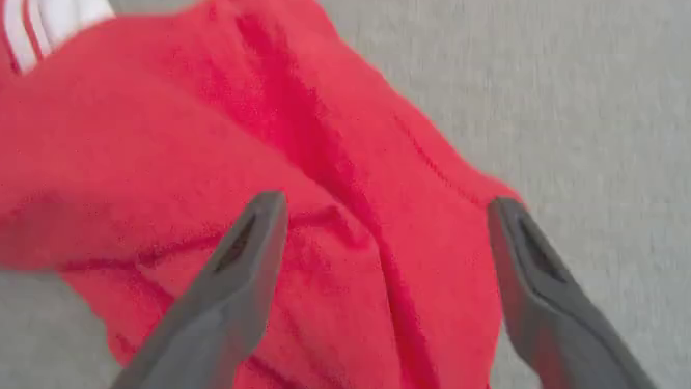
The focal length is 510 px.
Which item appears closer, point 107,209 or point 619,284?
point 107,209

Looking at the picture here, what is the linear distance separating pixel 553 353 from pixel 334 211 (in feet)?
0.332

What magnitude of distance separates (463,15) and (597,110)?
0.259ft

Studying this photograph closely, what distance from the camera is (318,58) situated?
0.208 metres

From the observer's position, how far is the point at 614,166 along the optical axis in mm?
213

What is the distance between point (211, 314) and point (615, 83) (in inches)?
8.83

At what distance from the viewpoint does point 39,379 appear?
186mm

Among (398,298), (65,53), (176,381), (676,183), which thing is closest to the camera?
(176,381)

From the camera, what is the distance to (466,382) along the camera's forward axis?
0.513 feet

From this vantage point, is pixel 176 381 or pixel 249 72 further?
pixel 249 72

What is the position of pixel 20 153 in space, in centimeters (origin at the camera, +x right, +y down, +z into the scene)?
(-10.7, -1.4, 17.1)

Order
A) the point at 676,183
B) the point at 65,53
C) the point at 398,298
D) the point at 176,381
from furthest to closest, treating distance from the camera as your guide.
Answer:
the point at 676,183 > the point at 65,53 > the point at 398,298 > the point at 176,381

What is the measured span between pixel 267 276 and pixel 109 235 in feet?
0.323

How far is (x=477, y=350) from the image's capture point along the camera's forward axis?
0.161 metres

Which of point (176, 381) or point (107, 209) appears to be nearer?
point (176, 381)

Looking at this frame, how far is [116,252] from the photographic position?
0.562 ft

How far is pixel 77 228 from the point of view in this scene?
169mm

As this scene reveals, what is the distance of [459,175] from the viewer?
19.3 cm

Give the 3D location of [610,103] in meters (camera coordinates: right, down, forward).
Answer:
(0.122, -0.042, 0.227)

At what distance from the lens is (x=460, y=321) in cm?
16.2

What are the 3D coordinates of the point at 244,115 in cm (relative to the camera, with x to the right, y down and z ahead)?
(-4.0, -3.1, 20.5)

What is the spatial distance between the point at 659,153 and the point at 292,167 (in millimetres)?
160

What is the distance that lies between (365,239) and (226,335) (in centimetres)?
9.1
